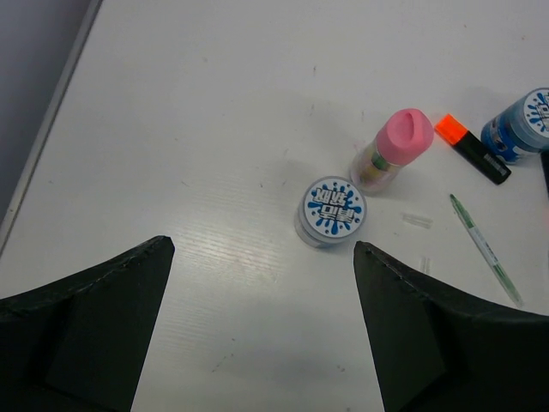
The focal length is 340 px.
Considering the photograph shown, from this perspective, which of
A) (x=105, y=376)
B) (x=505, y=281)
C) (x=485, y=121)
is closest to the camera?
(x=105, y=376)

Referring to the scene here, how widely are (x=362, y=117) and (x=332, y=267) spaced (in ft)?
0.627

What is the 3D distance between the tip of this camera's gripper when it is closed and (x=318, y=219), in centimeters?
17.7

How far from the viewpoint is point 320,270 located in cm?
37.7

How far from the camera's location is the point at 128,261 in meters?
0.111

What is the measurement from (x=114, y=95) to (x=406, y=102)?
36.8 centimetres

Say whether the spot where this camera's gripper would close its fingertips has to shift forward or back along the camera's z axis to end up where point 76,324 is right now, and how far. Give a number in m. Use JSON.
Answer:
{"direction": "back", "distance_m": 0.068}

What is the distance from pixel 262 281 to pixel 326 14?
1.196 ft

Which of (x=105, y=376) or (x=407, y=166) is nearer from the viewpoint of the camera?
(x=105, y=376)

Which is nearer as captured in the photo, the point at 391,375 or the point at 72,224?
the point at 391,375

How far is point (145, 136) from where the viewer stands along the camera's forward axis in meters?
0.405

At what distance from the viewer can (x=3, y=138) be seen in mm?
396

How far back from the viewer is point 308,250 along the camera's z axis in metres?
0.381

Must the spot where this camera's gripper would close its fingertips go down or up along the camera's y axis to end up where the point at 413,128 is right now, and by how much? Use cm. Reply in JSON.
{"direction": "up", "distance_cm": 8.3}

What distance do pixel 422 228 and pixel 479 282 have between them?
0.087m

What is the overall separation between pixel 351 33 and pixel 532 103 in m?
0.231

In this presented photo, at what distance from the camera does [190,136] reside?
16.02 inches

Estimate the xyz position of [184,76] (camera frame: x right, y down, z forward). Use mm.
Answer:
(-115, -168, 425)

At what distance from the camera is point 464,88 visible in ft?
1.435

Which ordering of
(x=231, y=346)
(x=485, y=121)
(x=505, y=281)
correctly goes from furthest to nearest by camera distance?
(x=485, y=121) > (x=505, y=281) > (x=231, y=346)

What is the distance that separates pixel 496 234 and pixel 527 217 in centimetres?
4.7

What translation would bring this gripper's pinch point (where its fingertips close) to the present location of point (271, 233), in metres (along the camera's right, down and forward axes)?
(0.003, 0.011, 0.235)

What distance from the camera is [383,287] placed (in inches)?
4.25

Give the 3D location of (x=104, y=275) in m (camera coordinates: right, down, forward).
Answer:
(-0.049, 0.019, 0.097)

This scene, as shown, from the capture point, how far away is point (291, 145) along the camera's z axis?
0.409 meters

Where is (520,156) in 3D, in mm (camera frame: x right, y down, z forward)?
(287, -61, 389)

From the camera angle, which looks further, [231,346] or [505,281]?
[505,281]
